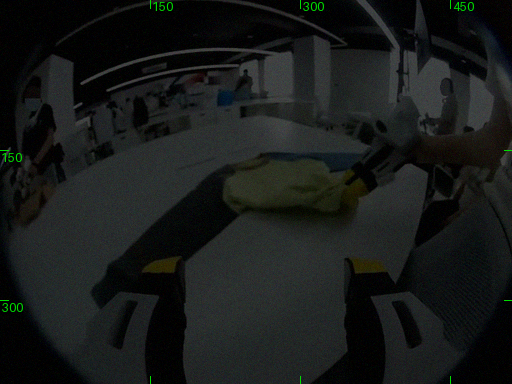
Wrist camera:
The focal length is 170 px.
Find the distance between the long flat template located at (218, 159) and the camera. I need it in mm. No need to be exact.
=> As far as I can tell, the long flat template located at (218, 159) is 529 mm from the camera.
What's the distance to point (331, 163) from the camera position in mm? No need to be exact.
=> Point (331, 163) has a depth from the camera of 471 mm.
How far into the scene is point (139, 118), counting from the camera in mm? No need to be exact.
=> Point (139, 118) lies at roughly 1592 mm from the camera.
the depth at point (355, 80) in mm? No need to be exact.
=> Looking through the camera, point (355, 80) is about 3279 mm away.
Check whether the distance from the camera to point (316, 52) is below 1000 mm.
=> nope
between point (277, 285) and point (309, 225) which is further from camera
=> Given point (277, 285) and point (309, 225), the farther one from the lens is point (309, 225).
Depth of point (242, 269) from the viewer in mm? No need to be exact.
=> As far as I can tell, point (242, 269) is 219 mm from the camera.
